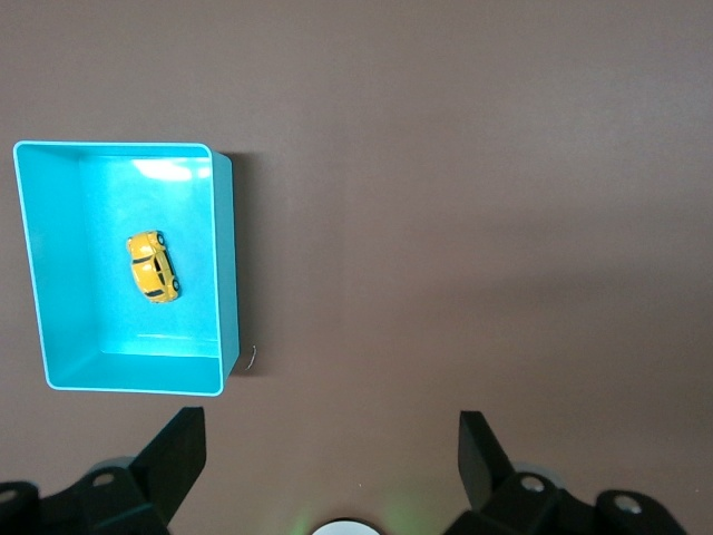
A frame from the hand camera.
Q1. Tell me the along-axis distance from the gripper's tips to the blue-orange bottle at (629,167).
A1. Not visible.

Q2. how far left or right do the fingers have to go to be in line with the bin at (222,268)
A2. Left by 6.6 inches.

